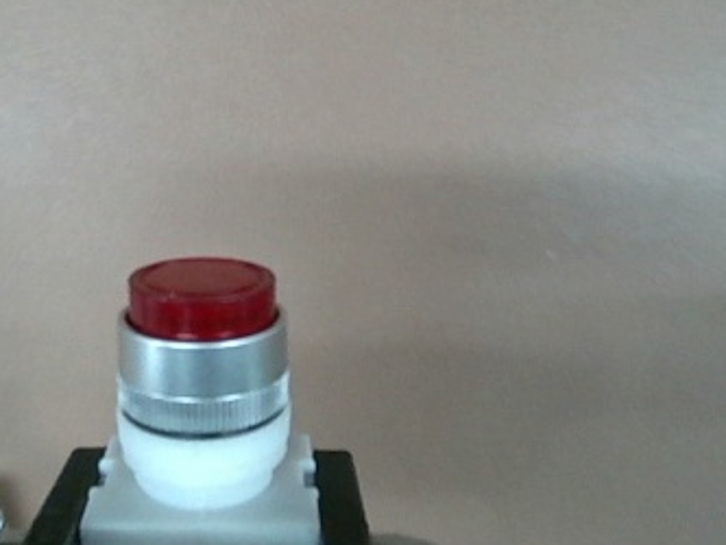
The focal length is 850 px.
Along the viewing direction, how far away is pixel (131, 164) in cm? Just the number.
Answer:
27.8
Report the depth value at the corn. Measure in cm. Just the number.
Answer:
can't see any corn
Kindly provide the distance between pixel (73, 288) and pixel (718, 262). Measure in cm. Just the number.
Answer:
22.5
how far away is the red button at (201, 417) from pixel (343, 77)
Measure in cm. Just the number.
Answer:
18.2
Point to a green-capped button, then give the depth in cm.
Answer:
not found
